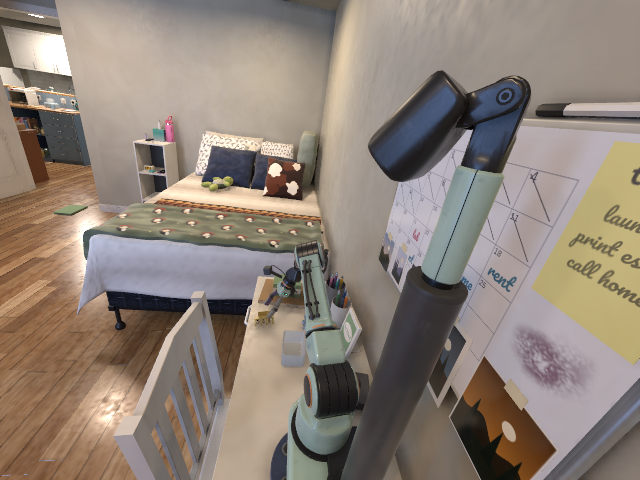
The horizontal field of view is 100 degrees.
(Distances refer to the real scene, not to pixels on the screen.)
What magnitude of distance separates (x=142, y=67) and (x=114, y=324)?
2.595m

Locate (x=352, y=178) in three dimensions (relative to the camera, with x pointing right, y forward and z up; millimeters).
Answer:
(167, 1374, 316)

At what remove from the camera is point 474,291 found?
1.378ft

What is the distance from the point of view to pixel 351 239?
50.47 inches

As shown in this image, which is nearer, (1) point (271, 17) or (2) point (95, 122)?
(1) point (271, 17)

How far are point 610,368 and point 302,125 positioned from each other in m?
3.287

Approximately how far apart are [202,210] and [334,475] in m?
1.815

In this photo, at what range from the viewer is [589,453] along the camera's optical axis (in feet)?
0.832

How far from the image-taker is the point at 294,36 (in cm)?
277.3

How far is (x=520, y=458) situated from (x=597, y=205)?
0.302m

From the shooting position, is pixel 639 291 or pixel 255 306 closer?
pixel 639 291

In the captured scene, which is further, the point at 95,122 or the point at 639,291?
the point at 95,122

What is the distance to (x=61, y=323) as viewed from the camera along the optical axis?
177.8 cm

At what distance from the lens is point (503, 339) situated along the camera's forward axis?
1.177ft

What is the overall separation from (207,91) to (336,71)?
1506 millimetres

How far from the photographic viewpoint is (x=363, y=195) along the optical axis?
1146 millimetres

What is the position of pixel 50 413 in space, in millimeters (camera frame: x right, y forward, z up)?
(-1310, 1299, -843)

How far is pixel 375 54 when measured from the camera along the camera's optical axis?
1158 millimetres

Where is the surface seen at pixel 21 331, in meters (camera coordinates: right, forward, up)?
(-1.878, 1.682, -0.576)

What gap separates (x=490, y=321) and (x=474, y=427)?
0.528 ft

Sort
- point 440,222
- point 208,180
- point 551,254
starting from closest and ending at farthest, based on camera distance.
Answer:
point 440,222 < point 551,254 < point 208,180

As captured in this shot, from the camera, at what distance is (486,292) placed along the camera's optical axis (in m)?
0.396

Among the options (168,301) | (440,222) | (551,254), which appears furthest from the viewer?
(168,301)
